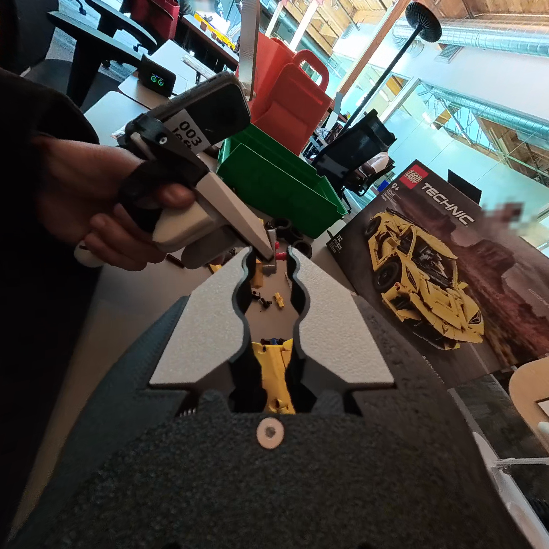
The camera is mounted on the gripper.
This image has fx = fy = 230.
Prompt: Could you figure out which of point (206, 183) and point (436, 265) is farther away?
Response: Point (436, 265).

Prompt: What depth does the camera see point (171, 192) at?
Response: 5.6 in.

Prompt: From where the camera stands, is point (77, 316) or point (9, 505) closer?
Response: Point (9, 505).

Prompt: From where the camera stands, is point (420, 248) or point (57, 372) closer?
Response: Point (57, 372).

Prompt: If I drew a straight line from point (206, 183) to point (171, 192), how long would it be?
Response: 0.9 in.

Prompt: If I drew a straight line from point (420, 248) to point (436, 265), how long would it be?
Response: 1.7 in.

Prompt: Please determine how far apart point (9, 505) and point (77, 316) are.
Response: 4.2 in.

